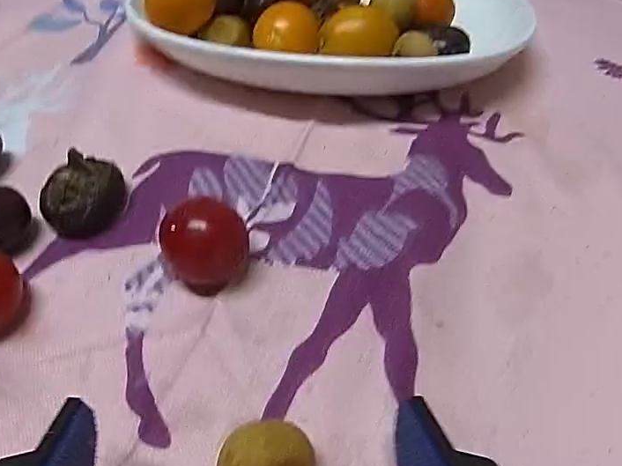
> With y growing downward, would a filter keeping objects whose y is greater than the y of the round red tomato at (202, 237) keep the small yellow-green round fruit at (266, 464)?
yes
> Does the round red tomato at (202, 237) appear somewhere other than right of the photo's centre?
yes
